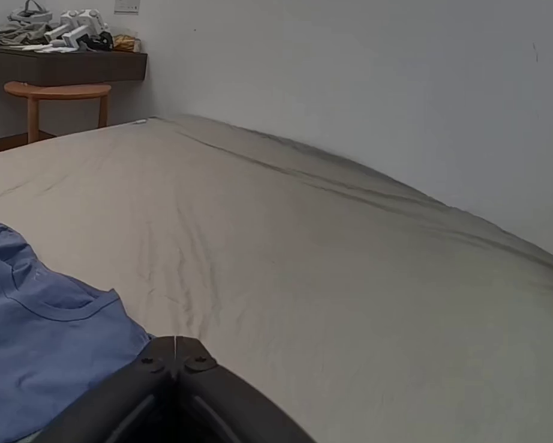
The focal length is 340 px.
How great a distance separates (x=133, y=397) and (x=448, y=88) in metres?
1.32

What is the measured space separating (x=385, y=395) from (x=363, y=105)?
104.9 centimetres

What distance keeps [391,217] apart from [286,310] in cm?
56.0

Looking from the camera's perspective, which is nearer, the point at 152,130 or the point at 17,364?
the point at 17,364

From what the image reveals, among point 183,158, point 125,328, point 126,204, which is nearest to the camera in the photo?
point 125,328

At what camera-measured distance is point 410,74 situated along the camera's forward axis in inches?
44.35

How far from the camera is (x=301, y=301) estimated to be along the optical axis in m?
0.55

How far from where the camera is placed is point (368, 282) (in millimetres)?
647

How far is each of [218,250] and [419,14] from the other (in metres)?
1.09

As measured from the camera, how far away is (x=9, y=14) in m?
1.30

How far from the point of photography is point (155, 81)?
148.4 centimetres

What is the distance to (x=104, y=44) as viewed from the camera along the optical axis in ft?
4.05

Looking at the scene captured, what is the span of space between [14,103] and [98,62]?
1.00m

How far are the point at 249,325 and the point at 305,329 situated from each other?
3.34 inches

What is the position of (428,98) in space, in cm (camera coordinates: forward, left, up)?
(113.6, -57.5, 41.9)

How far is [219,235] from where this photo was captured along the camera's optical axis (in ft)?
2.13

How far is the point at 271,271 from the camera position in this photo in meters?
0.59

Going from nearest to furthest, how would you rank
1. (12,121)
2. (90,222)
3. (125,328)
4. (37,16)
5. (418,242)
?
(125,328) < (90,222) < (418,242) < (37,16) < (12,121)

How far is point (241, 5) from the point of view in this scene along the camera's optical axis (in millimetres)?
1218

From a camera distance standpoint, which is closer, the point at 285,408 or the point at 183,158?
the point at 285,408

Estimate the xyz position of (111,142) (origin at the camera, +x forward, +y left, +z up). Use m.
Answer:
(0.941, 0.500, 0.245)

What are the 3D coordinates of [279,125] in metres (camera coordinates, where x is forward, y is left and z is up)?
(1.364, -0.023, 0.388)

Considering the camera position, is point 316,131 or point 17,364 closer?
point 17,364
